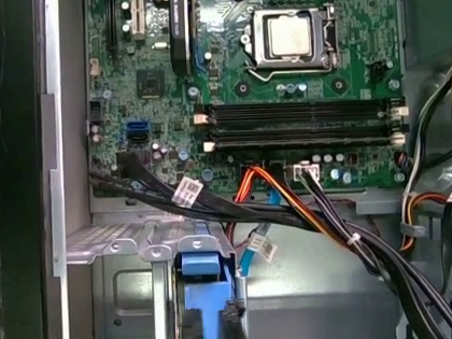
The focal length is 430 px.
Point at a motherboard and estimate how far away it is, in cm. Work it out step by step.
Pixel: (242, 14)
Endpoints: (88, 45), (399, 45)
Size in pixels = 399 - 88 = 311 px
True size ≈ 24.4 cm
Depth = focal length · true size / size in pixels = 430 · 24.4 / 311 = 33.7 cm
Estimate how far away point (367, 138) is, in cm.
32.0
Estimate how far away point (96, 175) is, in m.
0.298
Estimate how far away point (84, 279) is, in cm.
31.3
